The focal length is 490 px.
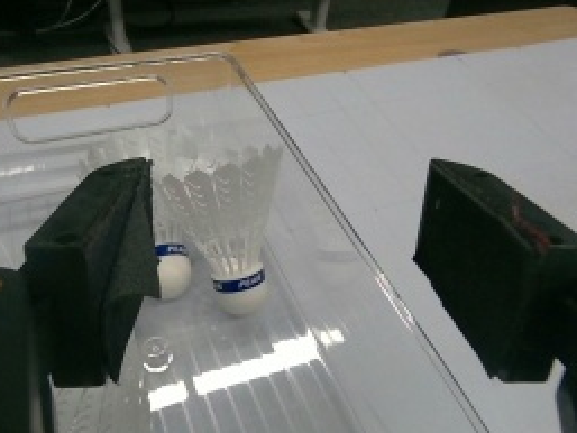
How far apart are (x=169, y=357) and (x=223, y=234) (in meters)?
0.07

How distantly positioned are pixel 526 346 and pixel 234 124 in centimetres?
22.0

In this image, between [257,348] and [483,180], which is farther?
[257,348]

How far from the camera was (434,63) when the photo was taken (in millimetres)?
454

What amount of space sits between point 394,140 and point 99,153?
0.715 feet

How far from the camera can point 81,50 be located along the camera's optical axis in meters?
1.56

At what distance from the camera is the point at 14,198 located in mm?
277

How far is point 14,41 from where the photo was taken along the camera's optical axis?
5.065 ft

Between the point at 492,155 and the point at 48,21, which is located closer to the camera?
the point at 492,155

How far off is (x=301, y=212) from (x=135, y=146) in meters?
0.09

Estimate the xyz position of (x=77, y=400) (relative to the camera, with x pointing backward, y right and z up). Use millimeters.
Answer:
(-200, -90, -78)

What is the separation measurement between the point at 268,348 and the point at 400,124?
0.22 meters

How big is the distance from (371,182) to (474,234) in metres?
0.24

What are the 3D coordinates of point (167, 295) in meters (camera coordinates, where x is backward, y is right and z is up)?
(-0.233, -0.059, -0.038)

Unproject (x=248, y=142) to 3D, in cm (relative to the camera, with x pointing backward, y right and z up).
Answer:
(-26.9, -2.3, 4.1)

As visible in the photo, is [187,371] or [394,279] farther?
[394,279]

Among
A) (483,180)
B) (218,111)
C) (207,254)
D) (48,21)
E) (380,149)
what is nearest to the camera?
(483,180)

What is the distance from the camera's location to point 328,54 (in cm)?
47.5

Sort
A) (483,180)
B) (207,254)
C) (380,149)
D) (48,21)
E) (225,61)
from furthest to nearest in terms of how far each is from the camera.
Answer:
(48,21)
(380,149)
(225,61)
(207,254)
(483,180)

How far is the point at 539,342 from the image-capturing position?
83 millimetres

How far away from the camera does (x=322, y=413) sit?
21.9 cm

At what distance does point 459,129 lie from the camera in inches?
15.30

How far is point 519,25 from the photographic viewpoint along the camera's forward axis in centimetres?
57.1
